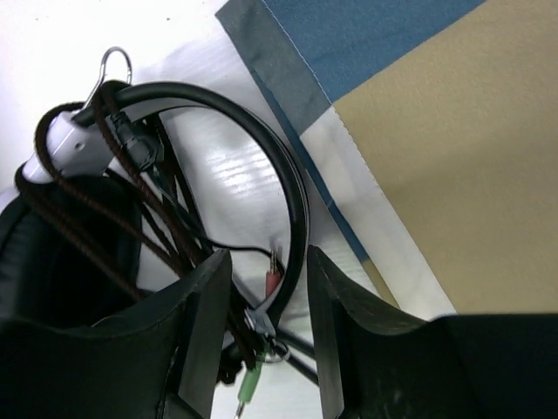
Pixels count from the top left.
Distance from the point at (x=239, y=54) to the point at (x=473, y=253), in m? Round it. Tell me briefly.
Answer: Somewhere around 0.16 metres.
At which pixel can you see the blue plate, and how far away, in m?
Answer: I can't see the blue plate here.
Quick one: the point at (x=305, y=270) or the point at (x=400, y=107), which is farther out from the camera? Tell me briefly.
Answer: The point at (x=305, y=270), it's more distant.
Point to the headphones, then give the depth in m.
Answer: (x=301, y=201), 0.16 metres
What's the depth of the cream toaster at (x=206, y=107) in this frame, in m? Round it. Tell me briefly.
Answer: This photo doesn't show any cream toaster.
